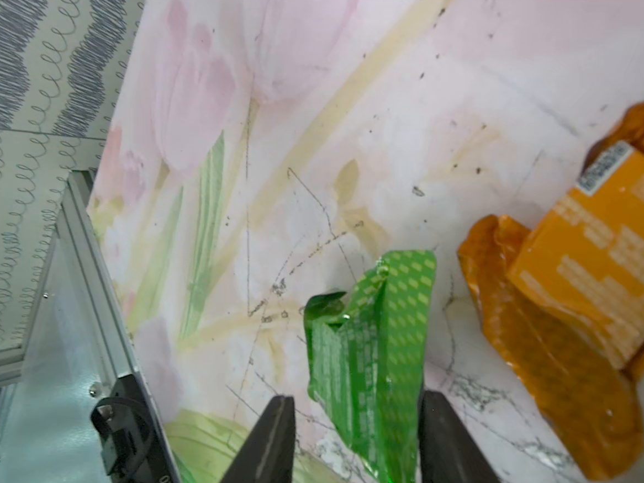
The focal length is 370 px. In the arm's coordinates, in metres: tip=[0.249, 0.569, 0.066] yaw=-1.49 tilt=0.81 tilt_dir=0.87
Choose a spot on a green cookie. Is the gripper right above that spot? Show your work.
Green cookie: pixel (373, 336)
Going straight down, the gripper lands at: (433, 364)
Gap right in the picture ≈ -0.006 m
Gap up in the picture ≈ 0.015 m
Picture right, in the arm's axes = (cos(yaw), sin(yaw)) = (cos(-1.49), sin(-1.49)) = (0.081, -0.997)
Picture up, in the arm's axes = (-sin(yaw), cos(yaw)) = (0.997, 0.081)
Move = gap right × picture right + gap up × picture up = -0.006 × (0.081, -0.997) + 0.015 × (0.997, 0.081) = (0.014, 0.007) m
Goal = tip + move = (0.249, 0.569) + (0.014, 0.007) = (0.263, 0.576) m
Length of the move = √(0.014² + 0.007²) = 0.016 m
Lined up (within 0.02 m)? 0.016 < 0.02, so yes
